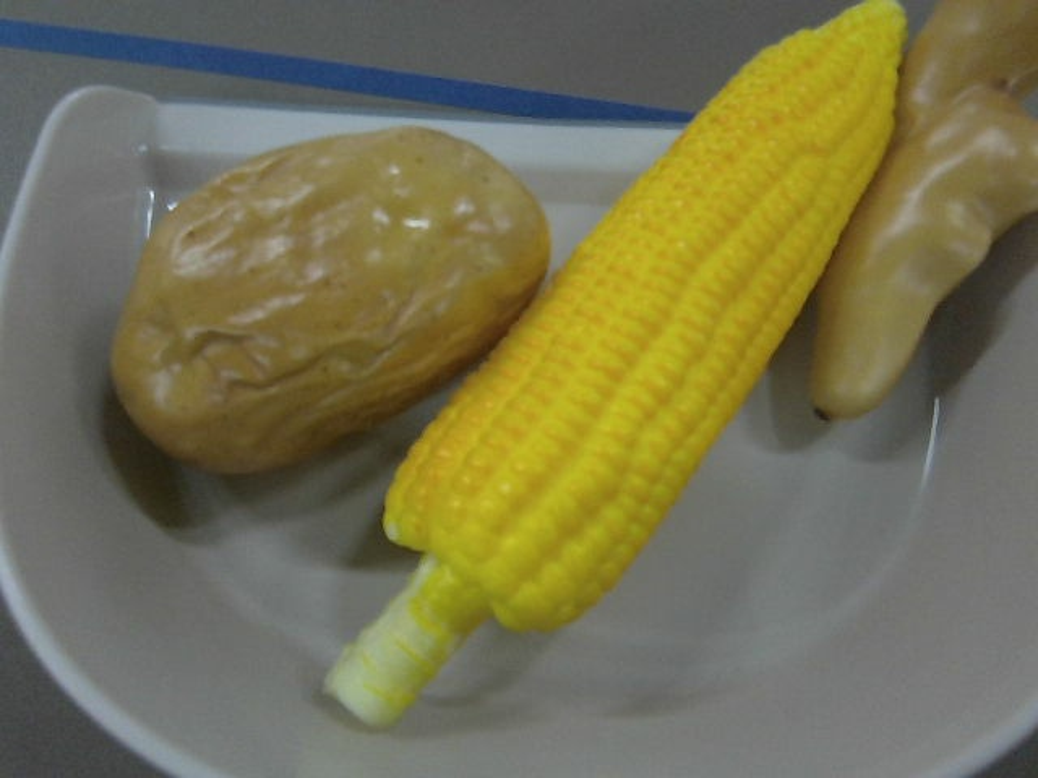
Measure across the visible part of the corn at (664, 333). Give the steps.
Real span ≈ 19.0 cm
Endpoints: (350, 710), (900, 52)
Apparent span = sqrt((900 - 350)^2 + (710 - 52)^2) = 858 px
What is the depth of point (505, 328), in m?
0.155
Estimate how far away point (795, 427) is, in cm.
19.2
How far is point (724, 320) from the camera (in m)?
0.147
